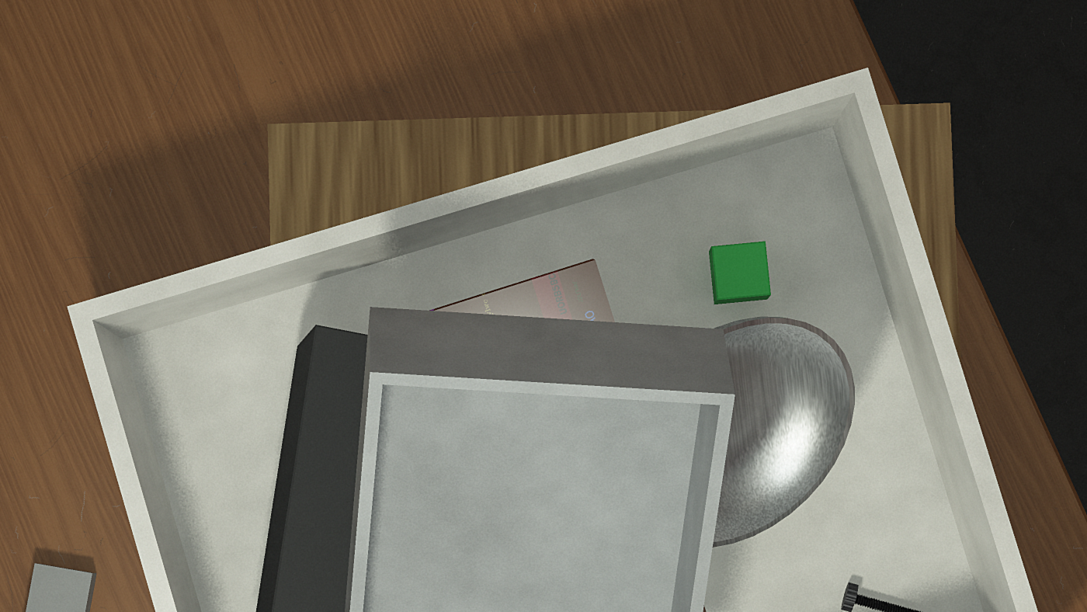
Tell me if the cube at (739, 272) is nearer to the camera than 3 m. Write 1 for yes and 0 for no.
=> 1
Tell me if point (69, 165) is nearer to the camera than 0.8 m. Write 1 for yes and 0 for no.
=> 0
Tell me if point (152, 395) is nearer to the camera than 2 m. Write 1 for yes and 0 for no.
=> 1
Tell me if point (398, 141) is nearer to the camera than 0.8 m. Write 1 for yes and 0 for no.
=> 0
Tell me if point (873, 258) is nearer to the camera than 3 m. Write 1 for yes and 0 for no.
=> 1
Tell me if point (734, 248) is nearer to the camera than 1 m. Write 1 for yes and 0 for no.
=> 0
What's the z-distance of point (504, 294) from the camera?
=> 1.60 m.
